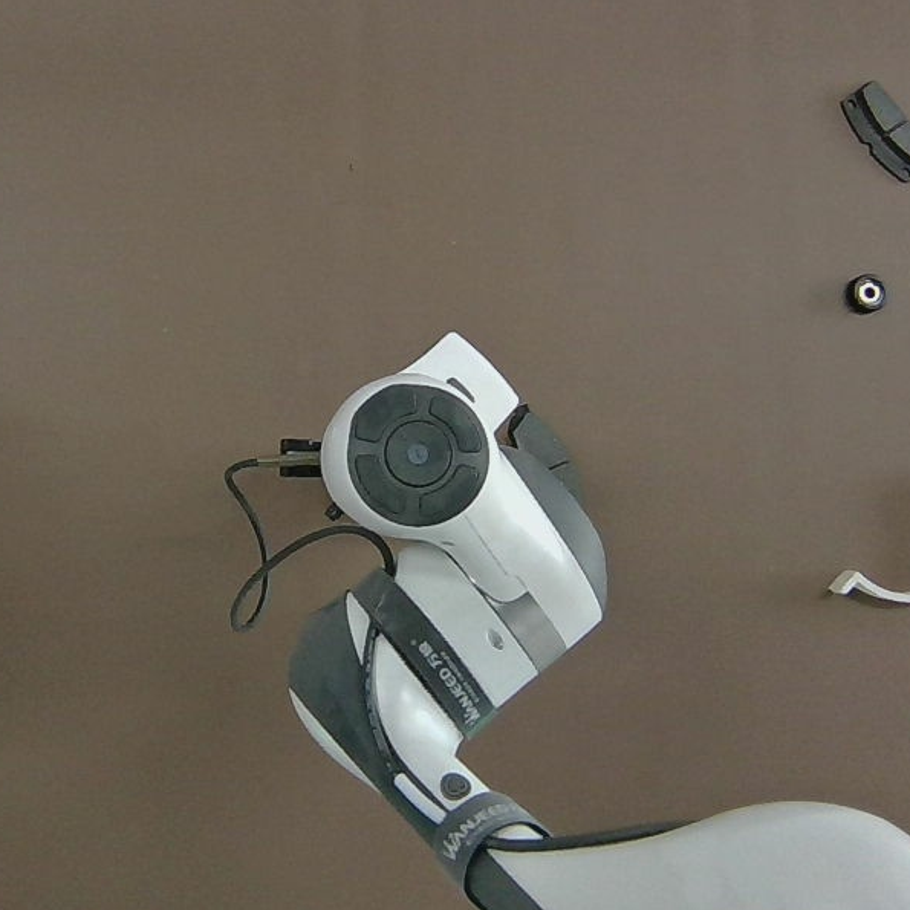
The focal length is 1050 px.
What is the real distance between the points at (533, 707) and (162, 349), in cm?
42.3
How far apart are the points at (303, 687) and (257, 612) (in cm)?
30.8
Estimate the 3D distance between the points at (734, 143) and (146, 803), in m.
0.73
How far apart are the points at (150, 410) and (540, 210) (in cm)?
37.2
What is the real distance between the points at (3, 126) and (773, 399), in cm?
69.5
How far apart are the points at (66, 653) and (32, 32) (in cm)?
53.4
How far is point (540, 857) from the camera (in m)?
0.44
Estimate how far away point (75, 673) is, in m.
0.85
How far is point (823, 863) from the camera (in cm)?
38.2
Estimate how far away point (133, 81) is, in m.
0.91
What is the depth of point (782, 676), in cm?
85.2
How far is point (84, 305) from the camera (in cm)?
88.3
